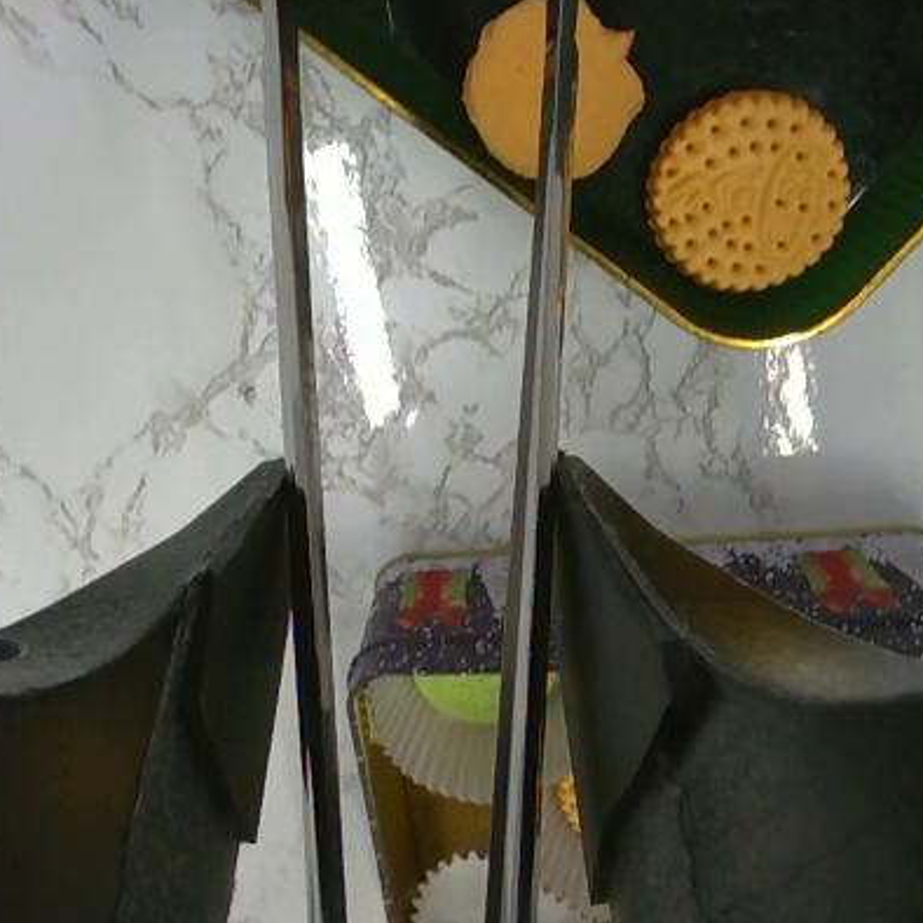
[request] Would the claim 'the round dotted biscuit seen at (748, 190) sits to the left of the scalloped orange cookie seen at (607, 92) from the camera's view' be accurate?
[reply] no
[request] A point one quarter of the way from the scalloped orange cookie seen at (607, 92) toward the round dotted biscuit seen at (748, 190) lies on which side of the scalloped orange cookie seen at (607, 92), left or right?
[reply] right
